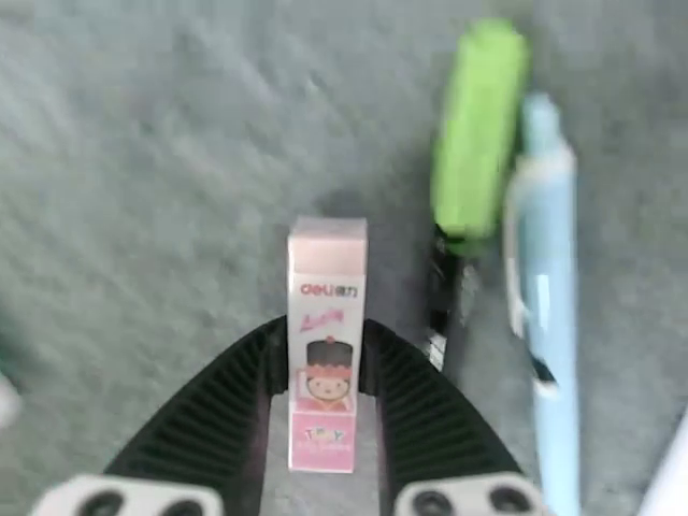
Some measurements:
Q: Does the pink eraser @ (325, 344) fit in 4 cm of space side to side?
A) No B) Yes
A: B
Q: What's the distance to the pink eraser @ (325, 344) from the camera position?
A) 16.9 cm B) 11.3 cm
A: B
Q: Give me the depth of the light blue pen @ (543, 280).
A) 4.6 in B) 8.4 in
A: A
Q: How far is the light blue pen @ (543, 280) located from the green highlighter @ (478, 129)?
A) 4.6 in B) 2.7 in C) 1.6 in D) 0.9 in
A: C
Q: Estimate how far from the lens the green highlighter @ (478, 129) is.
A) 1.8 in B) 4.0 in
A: B
